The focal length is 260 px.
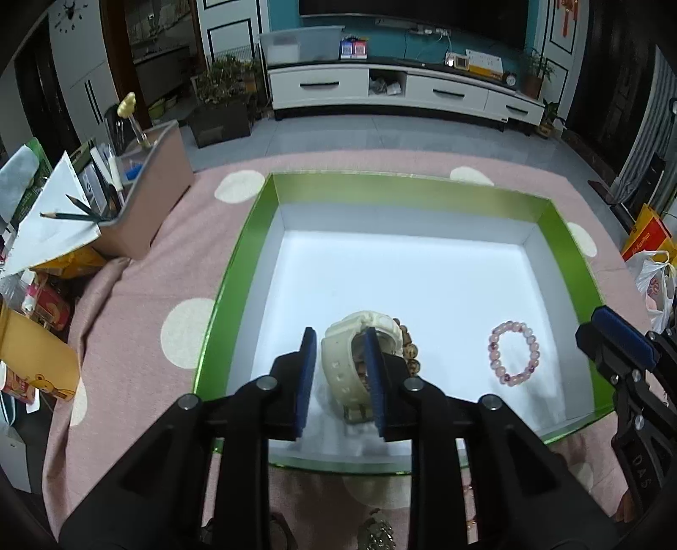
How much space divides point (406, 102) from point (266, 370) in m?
1.75

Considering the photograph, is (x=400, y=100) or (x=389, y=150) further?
(x=400, y=100)

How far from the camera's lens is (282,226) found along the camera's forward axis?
247 millimetres

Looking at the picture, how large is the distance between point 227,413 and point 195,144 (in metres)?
1.84

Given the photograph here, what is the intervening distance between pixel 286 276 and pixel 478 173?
31.9cm

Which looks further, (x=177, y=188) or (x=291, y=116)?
(x=291, y=116)

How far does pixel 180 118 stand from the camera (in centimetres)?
186.9

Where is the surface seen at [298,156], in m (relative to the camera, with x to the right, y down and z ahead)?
(-0.058, -0.162, 0.349)

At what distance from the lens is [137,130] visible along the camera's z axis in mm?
202

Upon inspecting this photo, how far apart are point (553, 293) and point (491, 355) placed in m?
0.10

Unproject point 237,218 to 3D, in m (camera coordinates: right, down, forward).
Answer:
(-0.117, -0.057, 0.282)

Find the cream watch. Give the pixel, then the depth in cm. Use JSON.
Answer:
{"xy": [351, 360], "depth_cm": 12.5}

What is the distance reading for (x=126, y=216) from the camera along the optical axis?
212 mm

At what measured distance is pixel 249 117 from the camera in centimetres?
133.8

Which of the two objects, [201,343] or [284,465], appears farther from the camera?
[201,343]

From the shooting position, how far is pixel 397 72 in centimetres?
129.3

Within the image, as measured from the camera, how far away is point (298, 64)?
117.3 cm

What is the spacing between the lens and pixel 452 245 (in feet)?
0.81

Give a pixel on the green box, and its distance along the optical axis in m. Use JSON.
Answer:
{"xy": [381, 191], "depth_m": 0.213}
